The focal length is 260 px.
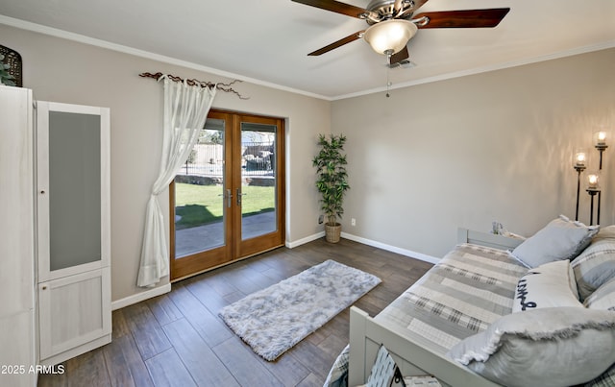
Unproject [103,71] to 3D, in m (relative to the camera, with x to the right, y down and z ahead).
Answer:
(-1.94, -1.16, 2.44)

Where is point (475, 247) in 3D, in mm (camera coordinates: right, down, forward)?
(1711, 549, 2615)

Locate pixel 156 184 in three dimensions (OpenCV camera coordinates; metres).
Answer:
(-1.64, -0.09, 2.77)

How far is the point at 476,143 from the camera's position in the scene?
331 cm

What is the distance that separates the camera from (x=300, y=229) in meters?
4.55

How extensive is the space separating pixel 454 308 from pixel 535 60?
2992 mm

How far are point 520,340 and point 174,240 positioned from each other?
327cm

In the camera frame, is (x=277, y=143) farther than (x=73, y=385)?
Yes

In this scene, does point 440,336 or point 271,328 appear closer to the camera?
point 440,336

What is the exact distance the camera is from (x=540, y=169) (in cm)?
290

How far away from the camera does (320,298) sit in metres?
2.76

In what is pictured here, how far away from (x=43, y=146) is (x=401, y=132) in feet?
13.2

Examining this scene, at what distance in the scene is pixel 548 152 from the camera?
2846 millimetres

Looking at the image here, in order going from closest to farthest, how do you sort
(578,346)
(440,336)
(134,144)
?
1. (578,346)
2. (440,336)
3. (134,144)

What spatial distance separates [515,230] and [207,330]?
358cm

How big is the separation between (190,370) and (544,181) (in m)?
3.91

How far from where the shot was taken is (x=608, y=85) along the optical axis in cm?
251

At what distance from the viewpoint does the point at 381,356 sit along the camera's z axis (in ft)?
3.50

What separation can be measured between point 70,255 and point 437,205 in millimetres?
4083

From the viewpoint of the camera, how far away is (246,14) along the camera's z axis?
2.01 meters

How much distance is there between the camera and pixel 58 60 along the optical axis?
2.22 m

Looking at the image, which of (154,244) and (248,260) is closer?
(154,244)

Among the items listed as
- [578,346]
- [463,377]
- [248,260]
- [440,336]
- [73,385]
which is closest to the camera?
[578,346]
